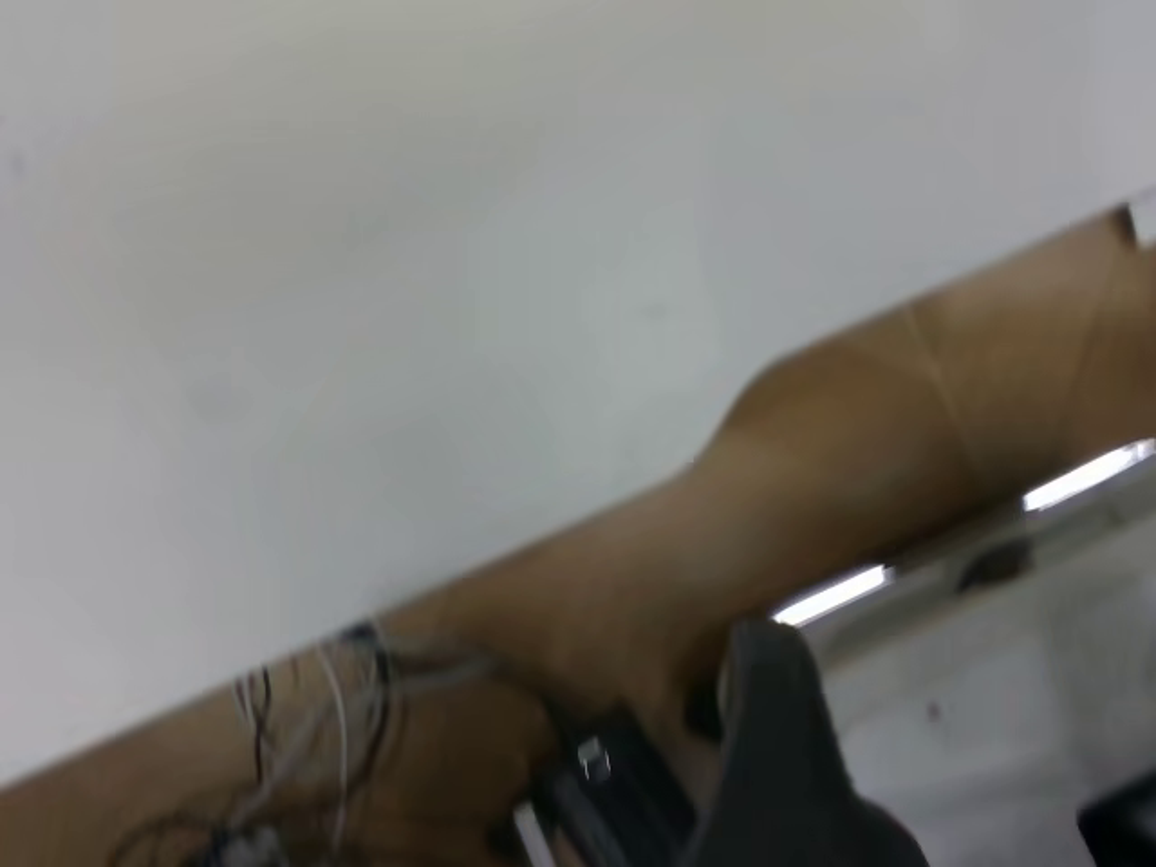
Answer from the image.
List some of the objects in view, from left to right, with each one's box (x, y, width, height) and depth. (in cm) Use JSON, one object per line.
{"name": "black cable", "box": [107, 811, 115, 56], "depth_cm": 129.8}
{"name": "black cable", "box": [253, 668, 20, 118], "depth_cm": 131.0}
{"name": "white cable", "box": [370, 620, 114, 37], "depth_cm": 133.8}
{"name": "white cable", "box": [390, 657, 107, 40], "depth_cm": 134.0}
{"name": "black cable", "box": [497, 667, 83, 83], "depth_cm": 134.3}

